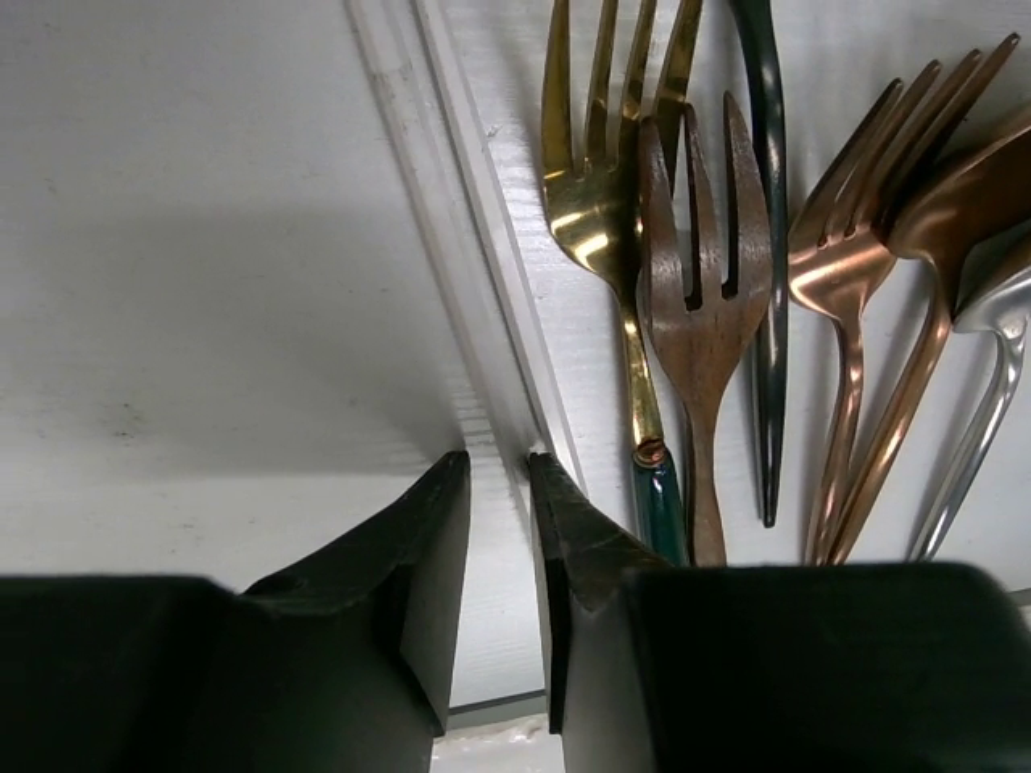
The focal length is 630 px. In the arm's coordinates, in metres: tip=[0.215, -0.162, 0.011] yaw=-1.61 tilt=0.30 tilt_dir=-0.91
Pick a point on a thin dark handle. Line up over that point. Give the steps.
Thin dark handle: pixel (767, 422)
Spot straight below the gripper: (493, 458)
Gap right in the picture: about 0.070 m
Gap up in the picture: about -0.001 m
Picture right, in the arm's axes = (cos(yaw), sin(yaw)) = (cos(-1.61), sin(-1.61)) = (-0.039, -0.999)
Picture up, in the arm's axes = (-sin(yaw), cos(yaw)) = (0.999, -0.039)
Move = gap right * picture right + gap up * picture up = 0.070 * (-0.039, -0.999) + (-0.001) * (0.999, -0.039) = (-0.004, -0.070) m
New position = tip + move = (0.215, -0.162) + (-0.004, -0.070) = (0.211, -0.232) m
Distance to move = sqrt((-0.004)^2 + (-0.070)^2) = 0.070 m
Already lined up (within 0.02 m)? 0.070 >= 0.02, so no
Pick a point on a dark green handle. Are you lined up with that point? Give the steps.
Dark green handle: pixel (656, 490)
Spot straight below the gripper: (493, 458)
Gap right in the picture: about 0.041 m
Gap up in the picture: about -0.014 m
Picture right, in the arm's axes = (cos(yaw), sin(yaw)) = (cos(-1.61), sin(-1.61)) = (-0.039, -0.999)
Picture up, in the arm's axes = (-sin(yaw), cos(yaw)) = (0.999, -0.039)
Move = gap right * picture right + gap up * picture up = 0.041 * (-0.039, -0.999) + (-0.014) * (0.999, -0.039) = (-0.016, -0.040) m
New position = tip + move = (0.215, -0.162) + (-0.016, -0.040) = (0.199, -0.202) m
Distance to move = sqrt((-0.016)^2 + (-0.040)^2) = 0.043 m
Lined up (within 0.02 m)? 0.043 >= 0.02, so no
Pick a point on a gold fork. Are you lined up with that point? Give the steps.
Gold fork: pixel (592, 210)
Spot straight below the gripper: (493, 458)
Gap right in the picture: about 0.019 m
Gap up in the picture: about 0.062 m
Picture right, in the arm's axes = (cos(yaw), sin(yaw)) = (cos(-1.61), sin(-1.61)) = (-0.039, -0.999)
Picture up, in the arm's axes = (-sin(yaw), cos(yaw)) = (0.999, -0.039)
Move = gap right * picture right + gap up * picture up = 0.019 * (-0.039, -0.999) + 0.062 * (0.999, -0.039) = (0.061, -0.021) m
New position = tip + move = (0.215, -0.162) + (0.061, -0.021) = (0.276, -0.183) m
Distance to move = sqrt(0.061^2 + (-0.021)^2) = 0.065 m
Lined up (within 0.02 m)? 0.065 >= 0.02, so no
